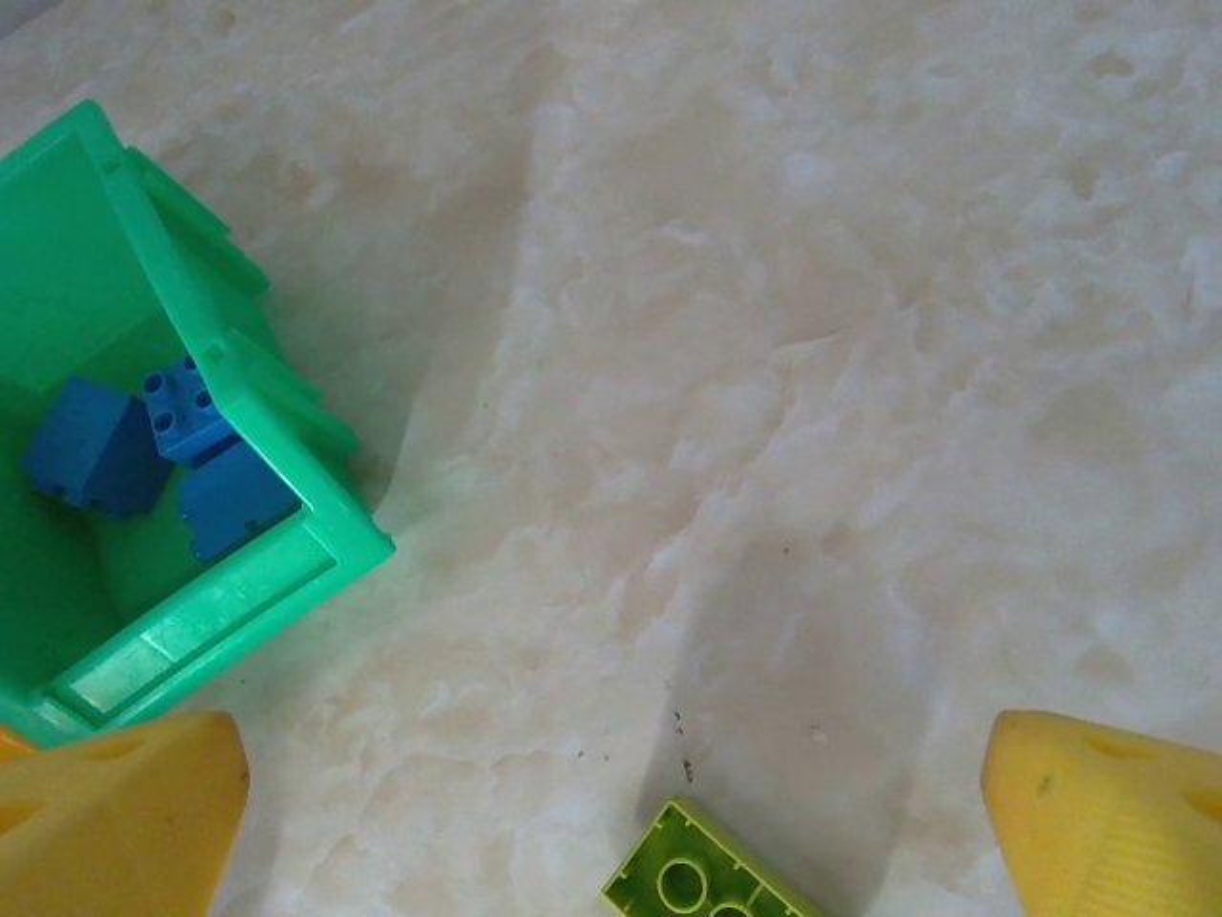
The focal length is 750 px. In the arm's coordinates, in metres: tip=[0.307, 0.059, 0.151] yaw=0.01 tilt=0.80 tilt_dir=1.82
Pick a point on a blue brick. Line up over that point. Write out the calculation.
Blue brick: pixel (193, 430)
Going straight down, the gripper lands at: (728, 727)
Offset right in the picture ≈ -0.167 m
Offset up in the picture ≈ 0.095 m
Picture right, in the arm's axes = (cos(yaw), sin(yaw)) = (cos(0.01), sin(0.01)) = (1.000, 0.010)
Picture up, in the arm's axes = (-sin(yaw), cos(yaw)) = (-0.010, 1.000)
Move = offset right × picture right + offset up × picture up = -0.167 × (1.000, 0.010) + 0.095 × (-0.010, 1.000) = (-0.168, 0.093) m
Goal = tip + move = (0.307, 0.059) + (-0.168, 0.093) = (0.139, 0.152) m
Length of the move = √((-0.168)² + 0.093²) = 0.192 m
Already lined up (within 0.02 m)? 0.192 ≥ 0.02, so no
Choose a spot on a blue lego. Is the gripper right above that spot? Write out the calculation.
Blue lego: pixel (90, 457)
Going straight down, the gripper lands at: (728, 727)
Offset right in the picture ≈ -0.214 m
Offset up in the picture ≈ 0.091 m
Picture right, in the arm's axes = (cos(yaw), sin(yaw)) = (cos(0.01), sin(0.01)) = (1.000, 0.010)
Picture up, in the arm's axes = (-sin(yaw), cos(yaw)) = (-0.010, 1.000)
Move = offset right × picture right + offset up × picture up = -0.214 × (1.000, 0.010) + 0.091 × (-0.010, 1.000) = (-0.215, 0.089) m
Goal = tip + move = (0.307, 0.059) + (-0.215, 0.089) = (0.092, 0.148) m
Length of the move = √((-0.215)² + 0.089²) = 0.233 m
Lined up (within 0.02 m)? 0.233 ≥ 0.02, so no
